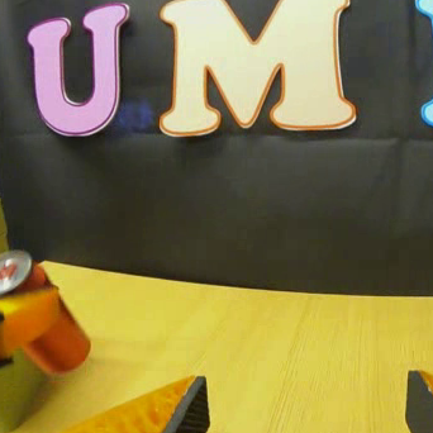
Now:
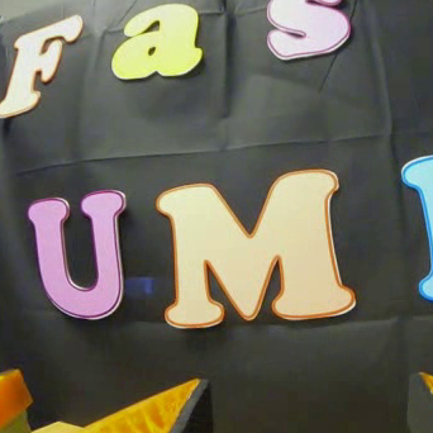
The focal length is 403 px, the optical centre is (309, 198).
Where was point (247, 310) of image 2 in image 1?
[244, 118]
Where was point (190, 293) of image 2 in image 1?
[187, 99]
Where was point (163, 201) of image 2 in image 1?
[168, 11]
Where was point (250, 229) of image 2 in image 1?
[254, 36]
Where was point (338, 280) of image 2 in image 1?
[340, 92]
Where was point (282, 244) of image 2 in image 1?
[287, 53]
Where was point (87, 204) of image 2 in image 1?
[90, 19]
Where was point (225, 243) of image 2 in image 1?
[228, 50]
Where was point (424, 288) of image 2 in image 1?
[427, 112]
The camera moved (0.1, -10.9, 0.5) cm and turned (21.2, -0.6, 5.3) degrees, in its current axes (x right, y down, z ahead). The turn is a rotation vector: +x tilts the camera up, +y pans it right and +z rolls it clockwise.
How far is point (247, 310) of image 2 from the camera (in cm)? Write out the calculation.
In image 1: (244, 118)
Lens distortion: too large to triangulate
Depth by eye ≈ 68.6 cm
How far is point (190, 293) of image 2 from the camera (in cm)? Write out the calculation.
In image 1: (187, 99)
Lens distortion: too large to triangulate
Depth by eye ≈ 70.7 cm
